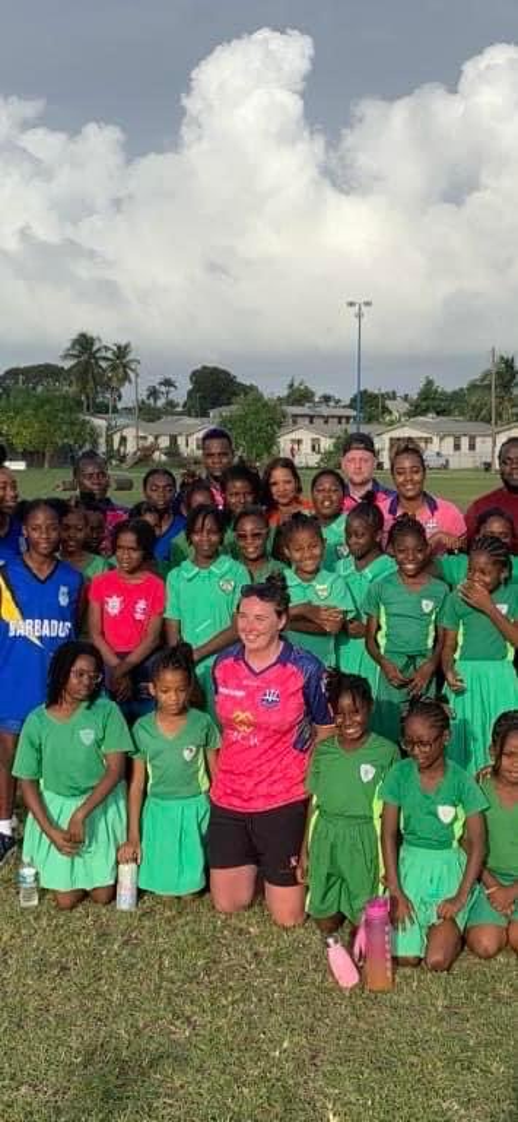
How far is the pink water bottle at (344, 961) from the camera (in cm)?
420.7
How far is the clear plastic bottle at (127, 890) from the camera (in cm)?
491.0
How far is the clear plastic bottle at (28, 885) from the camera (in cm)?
491.0
